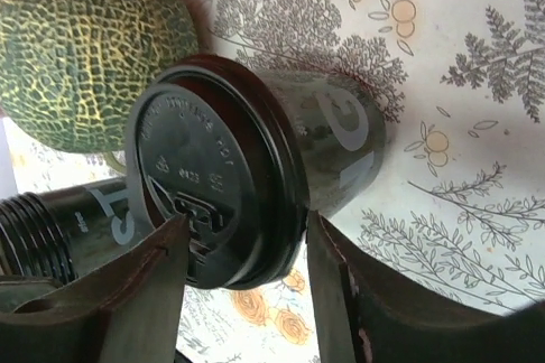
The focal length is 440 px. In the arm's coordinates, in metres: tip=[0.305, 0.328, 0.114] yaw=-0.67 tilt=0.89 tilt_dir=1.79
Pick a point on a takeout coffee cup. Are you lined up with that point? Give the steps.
Takeout coffee cup: at (341, 137)
Going straight down, the gripper lands at: (247, 226)
Error right in the image ≈ 0.003 m
Error up in the image ≈ 0.022 m
Image right, in the arm's axes = (cos(yaw), sin(yaw)) = (cos(-0.67), sin(-0.67)) = (0.784, -0.621)
Image up, in the arm's axes = (-sin(yaw), cos(yaw)) = (0.621, 0.784)
Move = error right · image right + error up · image up = 0.003 · (0.784, -0.621) + 0.022 · (0.621, 0.784) = (0.016, 0.015) m
New position = tip + move = (0.305, 0.328) + (0.016, 0.015) = (0.321, 0.343) m
Length of the move = √(0.016² + 0.015²) = 0.022 m
Lined up (within 0.02 m)? 0.022 ≥ 0.02, so no
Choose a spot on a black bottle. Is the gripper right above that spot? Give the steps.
Black bottle: at (49, 226)
Going straight down, the gripper lands at: (247, 226)
Error right in the image ≈ -0.190 m
Error up in the image ≈ -0.071 m
Image right, in the arm's axes = (cos(yaw), sin(yaw)) = (cos(-0.67), sin(-0.67)) = (0.784, -0.621)
Image up, in the arm's axes = (-sin(yaw), cos(yaw)) = (0.621, 0.784)
Move = error right · image right + error up · image up = -0.190 · (0.784, -0.621) + (-0.071) · (0.621, 0.784) = (-0.193, 0.062) m
New position = tip + move = (0.305, 0.328) + (-0.193, 0.062) = (0.112, 0.390) m
Length of the move = √((-0.193)² + 0.062²) = 0.203 m
Lined up (within 0.02 m)? 0.203 ≥ 0.02, so no
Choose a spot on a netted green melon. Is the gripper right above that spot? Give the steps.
Netted green melon: at (83, 47)
Going straight down, the gripper lands at: (247, 226)
Error right in the image ≈ -0.107 m
Error up in the image ≈ 0.052 m
Image right, in the arm's axes = (cos(yaw), sin(yaw)) = (cos(-0.67), sin(-0.67)) = (0.784, -0.621)
Image up, in the arm's axes = (-sin(yaw), cos(yaw)) = (0.621, 0.784)
Move = error right · image right + error up · image up = -0.107 · (0.784, -0.621) + 0.052 · (0.621, 0.784) = (-0.052, 0.107) m
New position = tip + move = (0.305, 0.328) + (-0.052, 0.107) = (0.253, 0.435) m
Length of the move = √((-0.052)² + 0.107²) = 0.119 m
Lined up (within 0.02 m)? 0.119 ≥ 0.02, so no
